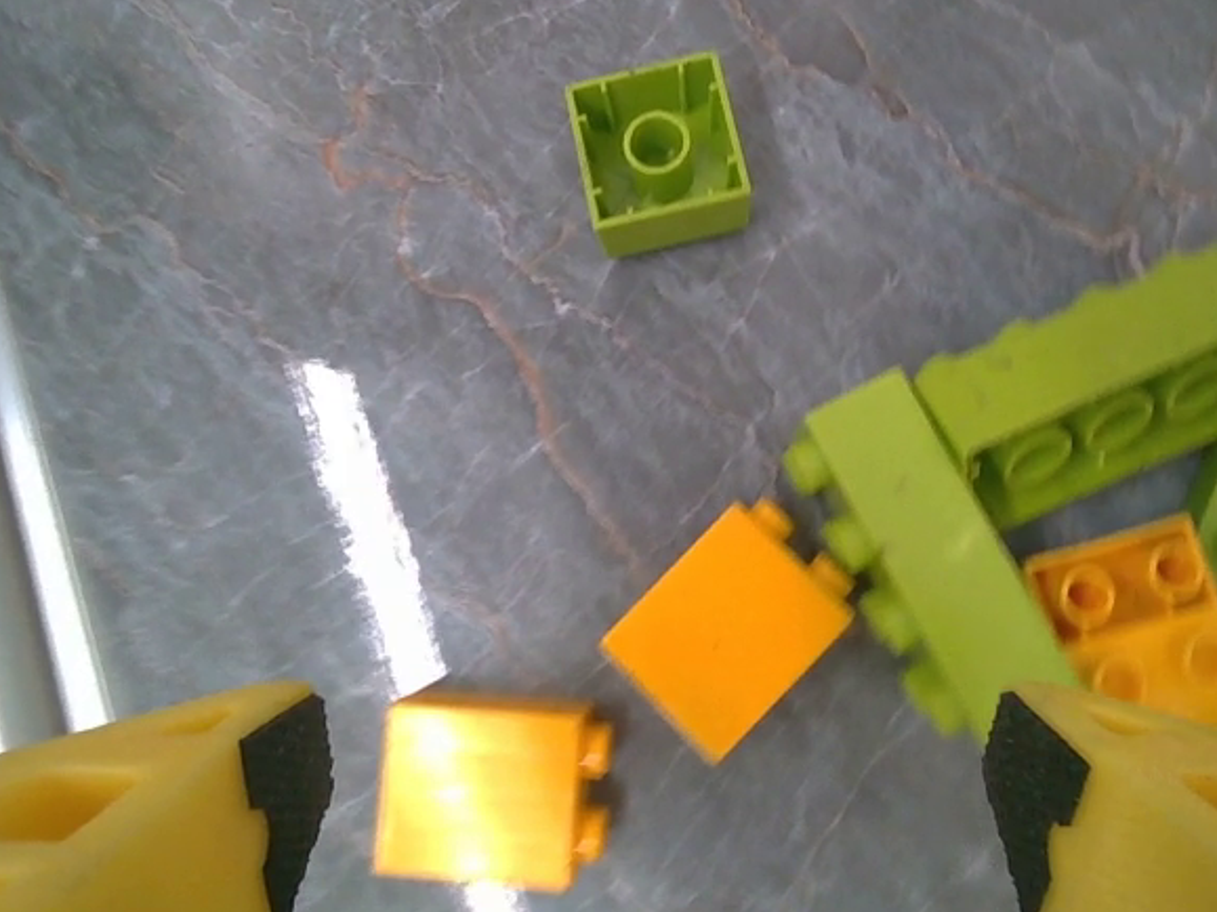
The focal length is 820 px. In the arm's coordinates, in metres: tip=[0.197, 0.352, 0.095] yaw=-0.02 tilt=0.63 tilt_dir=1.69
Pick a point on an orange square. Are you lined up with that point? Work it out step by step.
Orange square: at (1140, 620)
Going straight down, the gripper lands at: (689, 657)
Offset right in the picture ≈ 0.081 m
Offset up in the picture ≈ 0.007 m
Picture right, in the arm's axes = (cos(yaw), sin(yaw)) = (cos(-0.02), sin(-0.02)) = (1.000, -0.020)
Picture up, in the arm's axes = (-sin(yaw), cos(yaw)) = (0.020, 1.000)
Move = offset right * picture right + offset up * picture up = 0.081 * (1.000, -0.020) + 0.007 * (0.020, 1.000) = (0.081, 0.005) m
New position = tip + move = (0.197, 0.352) + (0.081, 0.005) = (0.278, 0.357) m
Distance to move = sqrt(0.081^2 + 0.005^2) = 0.081 m
Lined up (within 0.02 m)? 0.081 >= 0.02, so no
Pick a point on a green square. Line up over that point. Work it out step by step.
Green square: at (661, 152)
Going straight down, the gripper lands at: (689, 657)
Offset right in the picture ≈ -0.005 m
Offset up in the picture ≈ 0.102 m
Picture right, in the arm's axes = (cos(yaw), sin(yaw)) = (cos(-0.02), sin(-0.02)) = (1.000, -0.020)
Picture up, in the arm's axes = (-sin(yaw), cos(yaw)) = (0.020, 1.000)
Move = offset right * picture right + offset up * picture up = -0.005 * (1.000, -0.020) + 0.102 * (0.020, 1.000) = (-0.003, 0.102) m
New position = tip + move = (0.197, 0.352) + (-0.003, 0.102) = (0.194, 0.454) m
Distance to move = sqrt((-0.003)^2 + 0.102^2) = 0.102 m
Already lined up (within 0.02 m)? 0.102 >= 0.02, so no
